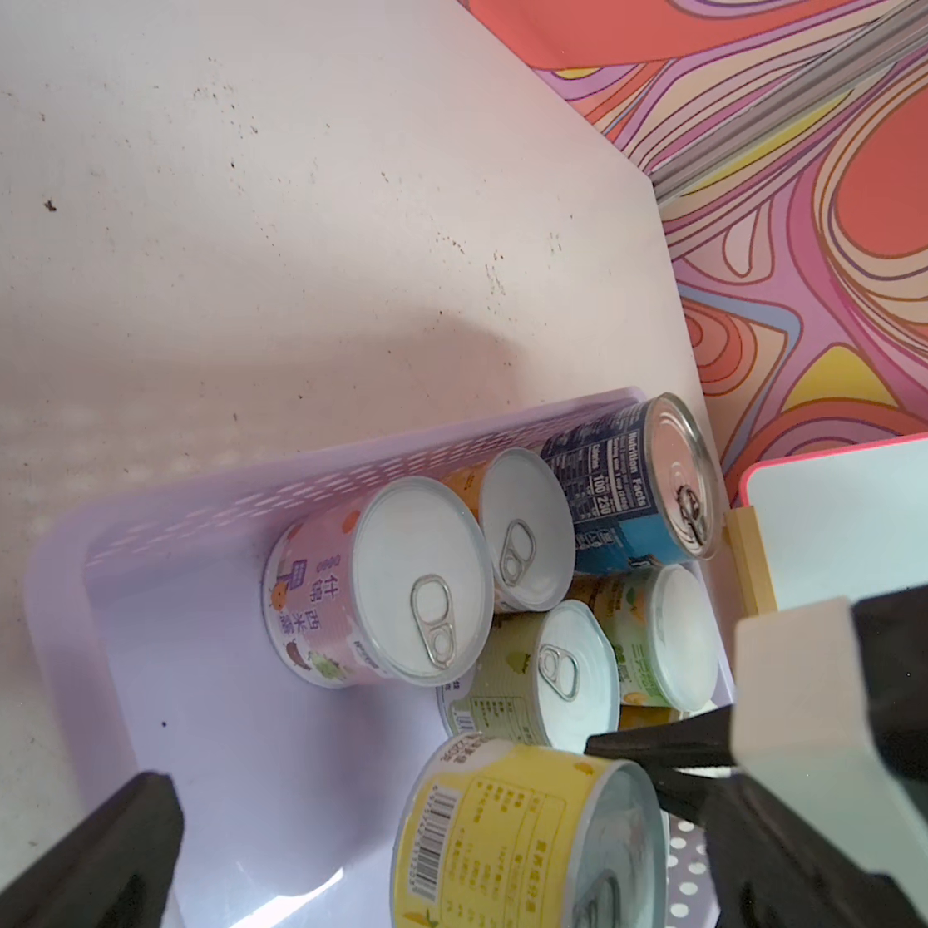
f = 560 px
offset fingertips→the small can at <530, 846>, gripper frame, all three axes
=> right: 2.7 cm; down: 7.8 cm; forward: 4.2 cm
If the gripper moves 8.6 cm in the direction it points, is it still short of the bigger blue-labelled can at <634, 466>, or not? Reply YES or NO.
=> YES
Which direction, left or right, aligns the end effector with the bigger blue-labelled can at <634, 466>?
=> right
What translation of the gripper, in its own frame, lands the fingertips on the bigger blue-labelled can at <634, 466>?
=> right: 9.4 cm; down: 2.4 cm; forward: 18.3 cm
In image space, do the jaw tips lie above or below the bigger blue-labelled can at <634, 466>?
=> below
